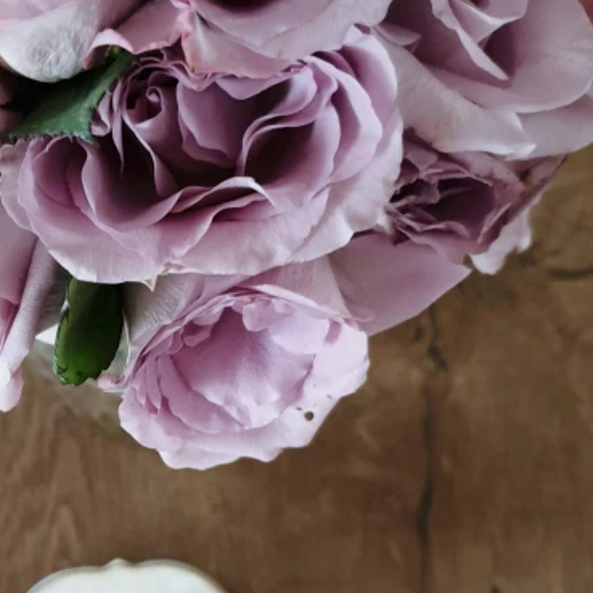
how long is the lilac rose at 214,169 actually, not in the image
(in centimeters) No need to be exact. 9 centimeters
